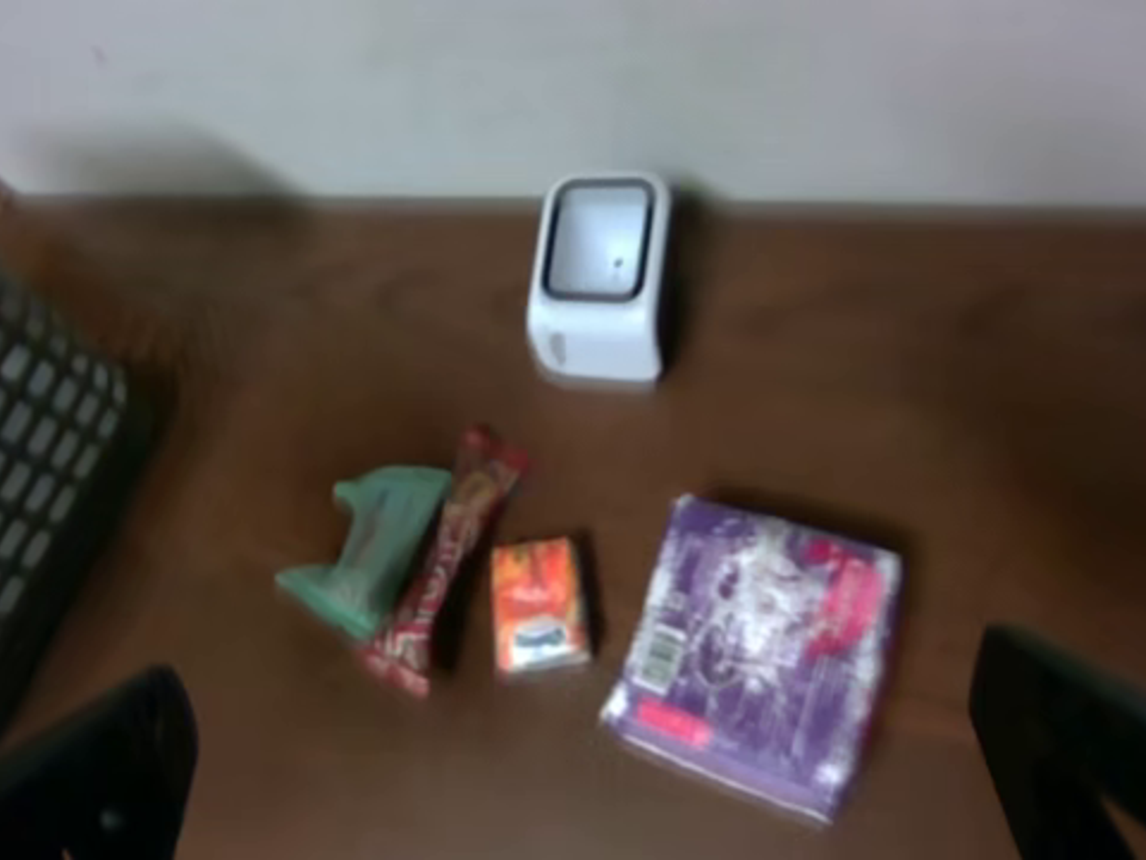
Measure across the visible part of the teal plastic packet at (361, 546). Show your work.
Real size ~ 10.9 cm
Edge pixels: (321, 614), (409, 467)
Size in pixels = sqrt((409 - 321)**2 + (614 - 467)**2) = 171 px
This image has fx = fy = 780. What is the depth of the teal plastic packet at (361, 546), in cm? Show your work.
Distance = focal length * real size / size in pixels = 780 * 10.9 / 171 = 49.7 cm
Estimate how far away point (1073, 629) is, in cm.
38.5
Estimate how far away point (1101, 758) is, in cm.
7.1
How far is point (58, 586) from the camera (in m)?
0.587
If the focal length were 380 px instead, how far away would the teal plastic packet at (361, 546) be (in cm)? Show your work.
Distance = focal length * real size / size in pixels = 380 * 10.9 / 171 = 24.2 cm
